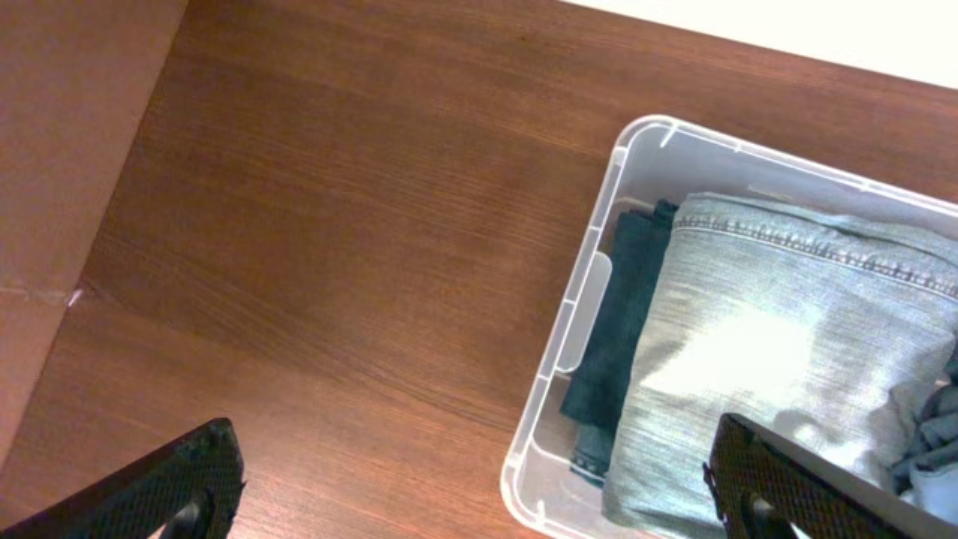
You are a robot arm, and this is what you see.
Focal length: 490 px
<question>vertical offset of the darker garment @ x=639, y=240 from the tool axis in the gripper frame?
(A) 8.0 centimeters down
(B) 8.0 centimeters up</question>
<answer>A</answer>
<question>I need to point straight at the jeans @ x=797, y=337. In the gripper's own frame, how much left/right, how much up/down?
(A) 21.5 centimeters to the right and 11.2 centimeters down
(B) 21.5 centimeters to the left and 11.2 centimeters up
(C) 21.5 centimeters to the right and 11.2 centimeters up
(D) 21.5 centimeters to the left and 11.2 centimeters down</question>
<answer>A</answer>
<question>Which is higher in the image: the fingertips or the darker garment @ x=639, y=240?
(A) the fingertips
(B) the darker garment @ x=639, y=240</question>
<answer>B</answer>
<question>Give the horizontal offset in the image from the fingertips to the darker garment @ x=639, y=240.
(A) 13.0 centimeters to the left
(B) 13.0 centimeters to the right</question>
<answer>B</answer>
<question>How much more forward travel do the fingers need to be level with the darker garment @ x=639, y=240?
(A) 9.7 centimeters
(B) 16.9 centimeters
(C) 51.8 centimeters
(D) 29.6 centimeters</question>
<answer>D</answer>
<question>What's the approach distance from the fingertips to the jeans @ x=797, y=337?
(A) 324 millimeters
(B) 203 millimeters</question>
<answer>B</answer>
